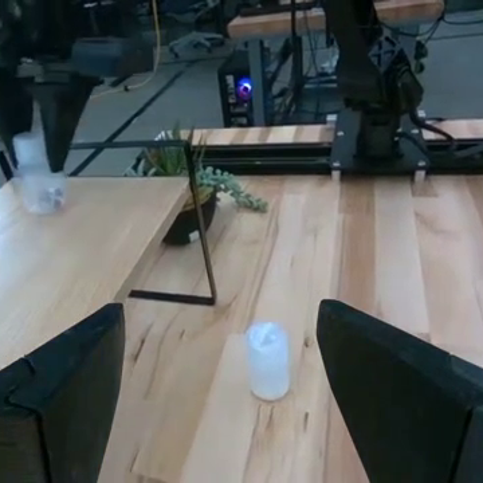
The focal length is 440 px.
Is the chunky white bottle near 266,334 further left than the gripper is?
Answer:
No
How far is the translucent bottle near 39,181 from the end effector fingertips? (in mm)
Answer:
Estimated at 281 millimeters.
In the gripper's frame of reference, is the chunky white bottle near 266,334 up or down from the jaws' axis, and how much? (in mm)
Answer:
Shift 123 millimeters down.
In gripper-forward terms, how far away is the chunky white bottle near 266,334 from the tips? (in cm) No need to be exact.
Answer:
Around 20 centimeters forward.
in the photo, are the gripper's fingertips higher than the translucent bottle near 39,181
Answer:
No.
